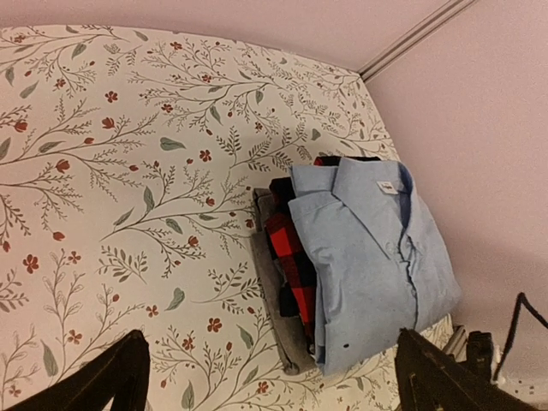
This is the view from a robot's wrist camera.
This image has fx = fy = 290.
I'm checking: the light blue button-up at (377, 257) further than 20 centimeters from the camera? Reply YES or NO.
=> YES.
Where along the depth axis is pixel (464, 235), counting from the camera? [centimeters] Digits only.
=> 58.7
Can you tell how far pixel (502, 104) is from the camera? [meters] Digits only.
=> 0.474
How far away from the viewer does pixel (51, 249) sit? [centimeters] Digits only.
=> 22.1
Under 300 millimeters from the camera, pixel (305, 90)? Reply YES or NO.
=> NO.
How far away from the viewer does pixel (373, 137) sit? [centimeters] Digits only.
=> 61.2
